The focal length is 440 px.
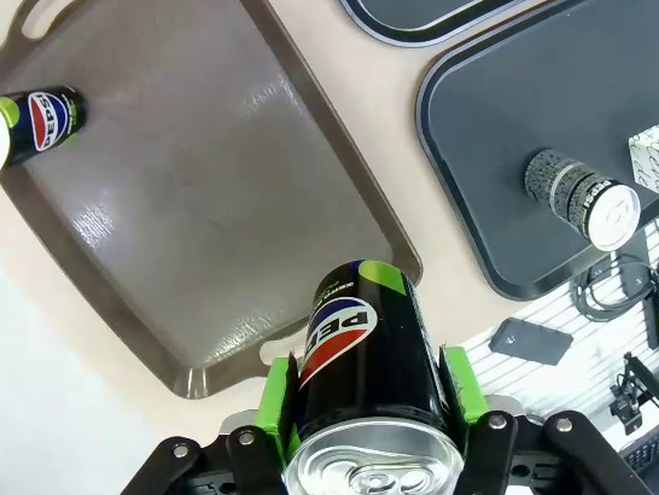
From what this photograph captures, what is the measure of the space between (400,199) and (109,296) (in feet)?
0.95

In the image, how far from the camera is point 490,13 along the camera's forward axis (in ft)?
1.03

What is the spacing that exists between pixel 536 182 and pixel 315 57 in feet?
0.70

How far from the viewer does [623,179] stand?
38.4 centimetres

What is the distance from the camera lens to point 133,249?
37.9 cm

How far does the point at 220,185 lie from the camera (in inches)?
14.15

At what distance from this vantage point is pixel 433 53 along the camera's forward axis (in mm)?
327

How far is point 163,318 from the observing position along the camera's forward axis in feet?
1.35

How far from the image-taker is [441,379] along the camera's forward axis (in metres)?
0.13

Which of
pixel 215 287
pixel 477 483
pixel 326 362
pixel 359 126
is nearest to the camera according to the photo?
pixel 477 483

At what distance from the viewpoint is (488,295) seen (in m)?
0.43

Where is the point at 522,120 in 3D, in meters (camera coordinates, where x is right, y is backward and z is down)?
(0.171, -0.353, -0.113)

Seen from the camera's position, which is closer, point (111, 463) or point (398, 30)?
point (398, 30)

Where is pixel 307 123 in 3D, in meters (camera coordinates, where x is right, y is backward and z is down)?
(-0.018, -0.343, -0.100)

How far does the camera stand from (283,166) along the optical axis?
1.171 feet

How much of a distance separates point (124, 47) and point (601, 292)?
28.71 inches

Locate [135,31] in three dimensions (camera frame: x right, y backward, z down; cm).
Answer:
(-15.6, -29.9, -17.3)

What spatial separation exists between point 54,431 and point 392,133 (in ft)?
1.91

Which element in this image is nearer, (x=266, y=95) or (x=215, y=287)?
(x=266, y=95)

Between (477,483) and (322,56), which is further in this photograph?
(322,56)

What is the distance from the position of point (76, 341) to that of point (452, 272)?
16.06 inches

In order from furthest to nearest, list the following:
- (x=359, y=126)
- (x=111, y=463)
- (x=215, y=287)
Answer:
(x=111, y=463), (x=215, y=287), (x=359, y=126)

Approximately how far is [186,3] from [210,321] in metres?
0.29
